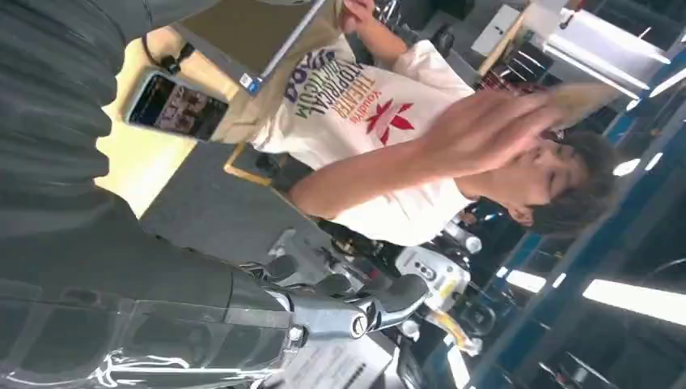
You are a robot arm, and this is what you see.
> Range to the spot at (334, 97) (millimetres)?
863 millimeters
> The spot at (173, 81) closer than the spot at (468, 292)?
yes
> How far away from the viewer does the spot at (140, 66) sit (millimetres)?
416 millimeters
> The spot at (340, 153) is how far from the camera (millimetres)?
854 millimeters
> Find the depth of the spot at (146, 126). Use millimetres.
468 millimeters
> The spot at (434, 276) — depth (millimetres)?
1930 millimeters
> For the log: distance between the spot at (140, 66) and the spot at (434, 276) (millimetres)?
1788 millimeters
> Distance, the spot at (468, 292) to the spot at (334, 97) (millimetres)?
1581 millimeters
